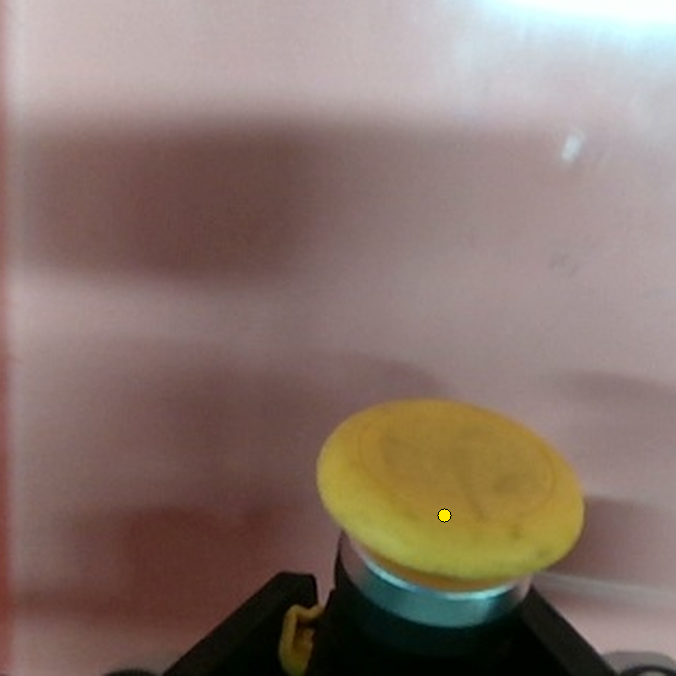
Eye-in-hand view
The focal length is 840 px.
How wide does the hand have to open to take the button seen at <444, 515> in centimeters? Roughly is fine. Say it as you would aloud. four centimetres
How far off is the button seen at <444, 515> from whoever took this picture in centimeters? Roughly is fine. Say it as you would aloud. eleven centimetres
